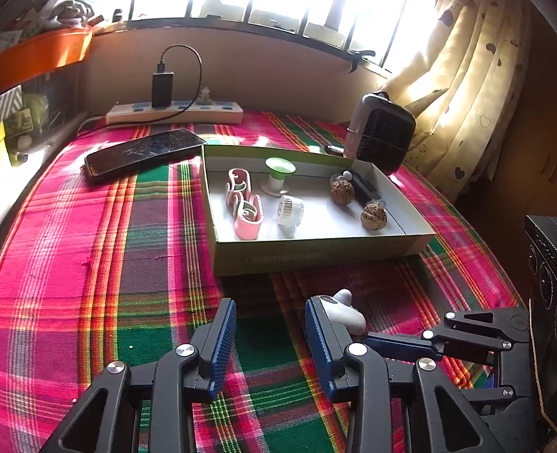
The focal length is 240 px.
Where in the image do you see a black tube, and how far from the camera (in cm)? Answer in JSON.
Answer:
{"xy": [364, 185], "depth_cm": 29.1}

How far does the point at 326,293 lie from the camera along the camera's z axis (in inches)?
7.09

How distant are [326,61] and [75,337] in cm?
70.1

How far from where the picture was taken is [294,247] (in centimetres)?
16.6

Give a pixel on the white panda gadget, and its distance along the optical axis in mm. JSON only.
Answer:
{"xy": [346, 313], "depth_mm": 136}

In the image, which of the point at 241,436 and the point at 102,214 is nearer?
the point at 241,436

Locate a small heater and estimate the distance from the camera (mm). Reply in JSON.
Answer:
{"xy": [381, 135], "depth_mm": 344}

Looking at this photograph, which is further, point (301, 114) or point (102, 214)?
point (301, 114)

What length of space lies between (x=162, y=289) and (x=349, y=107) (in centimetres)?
67.3

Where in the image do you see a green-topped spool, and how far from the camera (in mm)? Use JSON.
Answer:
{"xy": [279, 174], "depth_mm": 245}

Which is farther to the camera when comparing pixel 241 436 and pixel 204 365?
pixel 241 436

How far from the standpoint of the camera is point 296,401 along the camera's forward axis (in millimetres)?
113

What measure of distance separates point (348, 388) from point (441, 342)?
0.10 m

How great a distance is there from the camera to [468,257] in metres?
0.30

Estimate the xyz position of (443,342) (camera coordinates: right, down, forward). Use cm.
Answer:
(11.1, 7.3, 11.5)

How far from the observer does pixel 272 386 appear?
11.8cm

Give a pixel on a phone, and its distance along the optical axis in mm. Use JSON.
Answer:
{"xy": [142, 153], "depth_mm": 247}

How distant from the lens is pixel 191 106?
0.38 meters

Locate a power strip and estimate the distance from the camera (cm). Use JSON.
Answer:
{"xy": [175, 106], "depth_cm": 36.9}

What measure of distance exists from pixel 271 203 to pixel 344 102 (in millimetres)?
525

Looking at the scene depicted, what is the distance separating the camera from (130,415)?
1.80 inches

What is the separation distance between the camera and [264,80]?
0.51 m

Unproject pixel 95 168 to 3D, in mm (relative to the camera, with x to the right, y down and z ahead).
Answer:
(-207, -71, 207)
